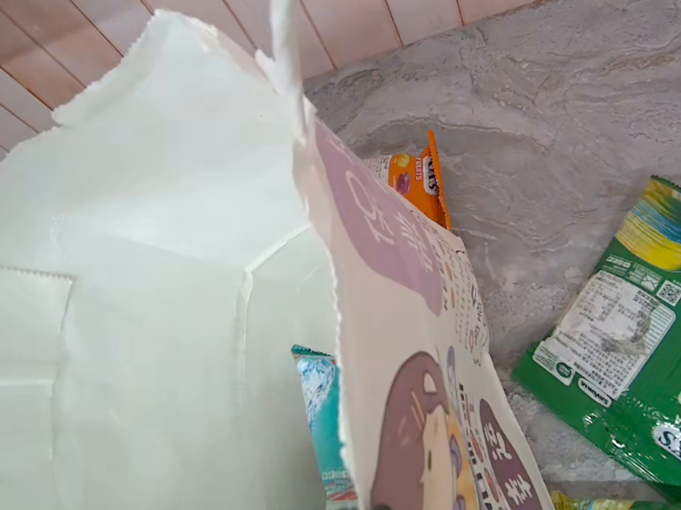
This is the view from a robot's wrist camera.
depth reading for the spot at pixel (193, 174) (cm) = 22.9
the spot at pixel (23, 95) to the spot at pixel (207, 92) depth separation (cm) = 44.8
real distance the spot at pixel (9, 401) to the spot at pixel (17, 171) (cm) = 9.1
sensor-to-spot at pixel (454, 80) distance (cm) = 48.3
